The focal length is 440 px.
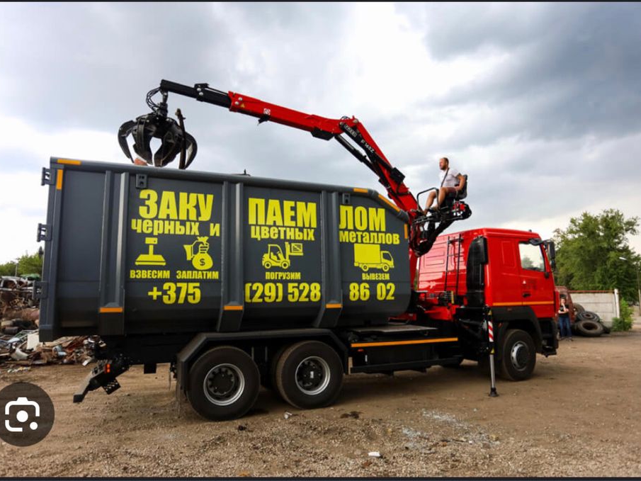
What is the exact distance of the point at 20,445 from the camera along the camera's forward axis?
486cm

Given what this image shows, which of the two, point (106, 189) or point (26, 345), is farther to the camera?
point (26, 345)

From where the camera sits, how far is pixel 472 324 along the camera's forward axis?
8.39 metres

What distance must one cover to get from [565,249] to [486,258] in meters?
42.0

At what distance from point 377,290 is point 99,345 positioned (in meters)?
4.16

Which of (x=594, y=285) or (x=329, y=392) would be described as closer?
(x=329, y=392)

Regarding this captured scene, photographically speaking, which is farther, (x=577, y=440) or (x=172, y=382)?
(x=172, y=382)

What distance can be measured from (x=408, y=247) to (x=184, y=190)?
375 centimetres

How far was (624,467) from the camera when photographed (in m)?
4.22

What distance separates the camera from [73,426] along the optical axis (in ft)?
18.4

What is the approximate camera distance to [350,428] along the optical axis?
553cm

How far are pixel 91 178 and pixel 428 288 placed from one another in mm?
6716

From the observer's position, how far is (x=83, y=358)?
1088cm

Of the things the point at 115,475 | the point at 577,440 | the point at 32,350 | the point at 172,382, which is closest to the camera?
the point at 115,475

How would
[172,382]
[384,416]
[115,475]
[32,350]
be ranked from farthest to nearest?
[32,350] → [172,382] → [384,416] → [115,475]

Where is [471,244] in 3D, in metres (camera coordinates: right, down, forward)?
(2.93, 0.07, 8.67)

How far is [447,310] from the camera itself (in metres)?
8.45

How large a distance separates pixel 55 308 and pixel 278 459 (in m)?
3.17

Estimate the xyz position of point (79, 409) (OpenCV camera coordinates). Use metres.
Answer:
(-3.53, 2.47, 6.45)

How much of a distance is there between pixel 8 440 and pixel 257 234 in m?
3.80

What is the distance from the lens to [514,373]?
8440 mm

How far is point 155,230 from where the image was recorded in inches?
228

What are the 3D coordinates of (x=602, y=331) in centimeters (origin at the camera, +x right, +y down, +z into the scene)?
(1185, 384, 1887)
